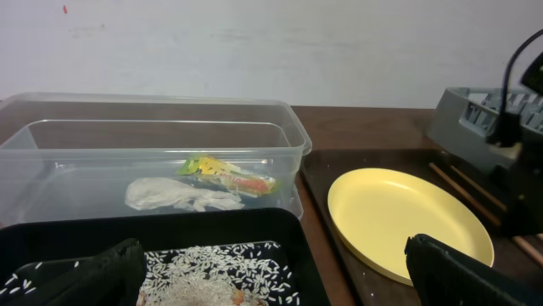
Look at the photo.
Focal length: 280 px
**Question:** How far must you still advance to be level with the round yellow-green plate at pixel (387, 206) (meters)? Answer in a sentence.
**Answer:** Only counting the approach direction, the round yellow-green plate at pixel (387, 206) is forward of the fingertip plane by 0.222 m.

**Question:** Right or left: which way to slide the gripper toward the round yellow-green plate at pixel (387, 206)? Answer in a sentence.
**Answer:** Relative to the end effector, the round yellow-green plate at pixel (387, 206) falls on the right.

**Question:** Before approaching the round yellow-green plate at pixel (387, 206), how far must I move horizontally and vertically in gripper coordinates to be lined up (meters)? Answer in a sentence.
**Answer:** In the tool frame, pointing the fingers straight at the round yellow-green plate at pixel (387, 206) calls for a shift of 0.149 m to the right and 0.149 m down.

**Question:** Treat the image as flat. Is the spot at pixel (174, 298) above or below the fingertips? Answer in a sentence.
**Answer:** In the image, the spot at pixel (174, 298) is below the fingertips.

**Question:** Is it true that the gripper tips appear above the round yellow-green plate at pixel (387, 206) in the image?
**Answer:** No.

